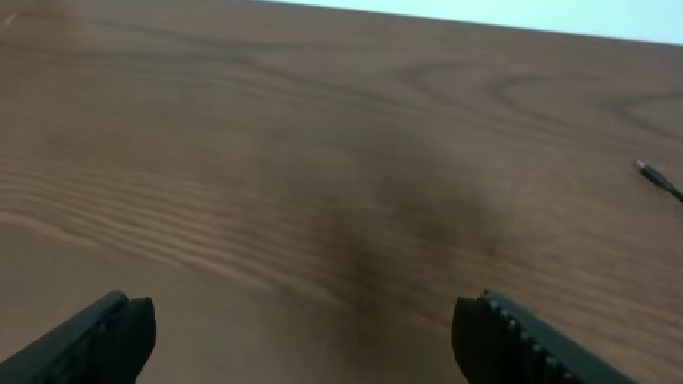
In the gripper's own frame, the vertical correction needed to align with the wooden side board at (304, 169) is 13 cm down.
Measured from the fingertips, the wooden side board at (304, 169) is 34 cm away.
